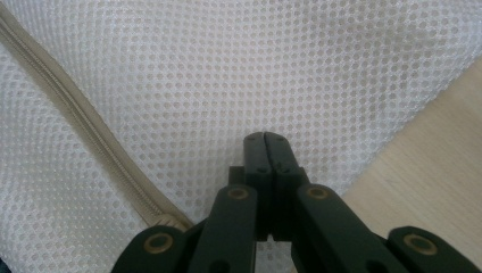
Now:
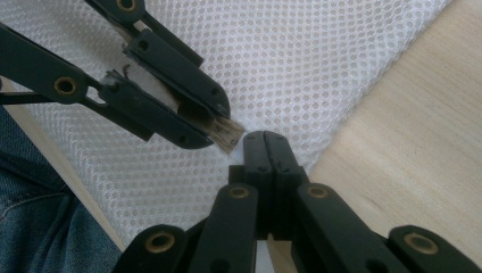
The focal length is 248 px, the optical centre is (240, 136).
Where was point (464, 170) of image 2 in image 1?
hidden
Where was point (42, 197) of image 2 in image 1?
out of view
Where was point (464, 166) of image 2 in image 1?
hidden
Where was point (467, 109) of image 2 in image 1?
[423, 187]
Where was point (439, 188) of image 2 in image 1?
hidden
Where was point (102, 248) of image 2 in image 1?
out of view
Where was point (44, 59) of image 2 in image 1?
moved
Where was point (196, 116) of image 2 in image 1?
moved
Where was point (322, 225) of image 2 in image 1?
on the gripper
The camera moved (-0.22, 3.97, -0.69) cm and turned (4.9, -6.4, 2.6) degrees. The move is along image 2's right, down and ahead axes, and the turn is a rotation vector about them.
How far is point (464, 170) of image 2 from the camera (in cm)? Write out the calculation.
Match in image 1: hidden, so can't triangulate
Depth by eye ~ 10.3 cm
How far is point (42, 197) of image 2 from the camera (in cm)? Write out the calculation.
Match in image 1: out of view, so can't triangulate
Depth by eye ~ 20.8 cm
